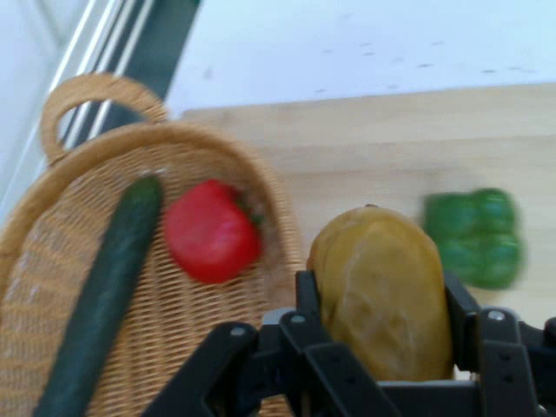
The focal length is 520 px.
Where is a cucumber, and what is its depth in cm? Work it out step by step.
Location: (100, 299)
Edge pixels: (81, 291), (127, 309)
Apparent span = √((127 − 81)² + (309 − 291)²) = 49 px
Physical span ≈ 3.7 cm
Distance = focal length × physical span / apparent span = 520 × 3.7 / 49 = 39.3 cm
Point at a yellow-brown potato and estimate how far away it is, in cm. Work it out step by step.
Location: (382, 292)
Edge pixels: (321, 303), (444, 287)
Apparent span = √((444 − 321)² + (303 − 287)²) = 124 px
Physical span ≈ 3.9 cm
Distance = focal length × physical span / apparent span = 520 × 3.9 / 124 = 16.4 cm
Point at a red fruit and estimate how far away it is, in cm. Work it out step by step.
Location: (211, 230)
Edge pixels: (185, 193), (236, 276)
Apparent span = √((236 − 185)² + (276 − 193)²) = 97 px
Physical span ≈ 7.2 cm
Distance = focal length × physical span / apparent span = 520 × 7.2 / 97 = 38.6 cm
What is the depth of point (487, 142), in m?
0.416
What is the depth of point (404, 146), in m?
0.437
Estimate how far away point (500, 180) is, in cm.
40.2
